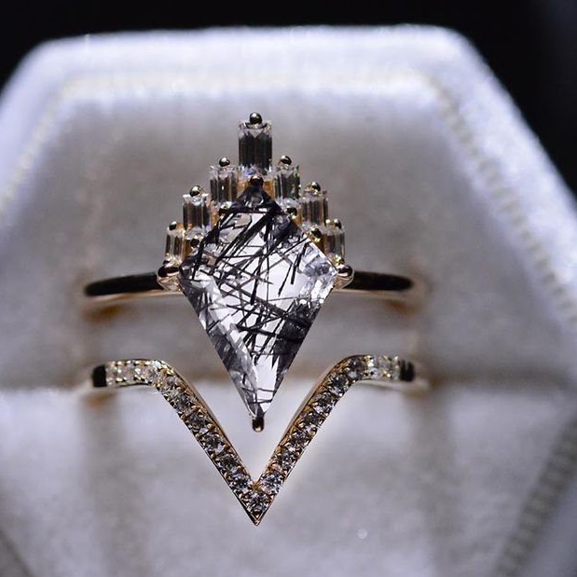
From where the picture was taken, the ring shank at [157, 290] is about 3 in away.
The distance from the camera to the rutilated quartz stone at [257, 292] is 3 in.
The distance from the camera to the spot at [319, 120] is 3 in.
Seen from the camera, the spot at [436, 534] lies at a depth of 3 in.
From where the picture was taken, the spot at [295, 515] is about 3 in away.
The depth of the spot at [460, 396] is 3 in.
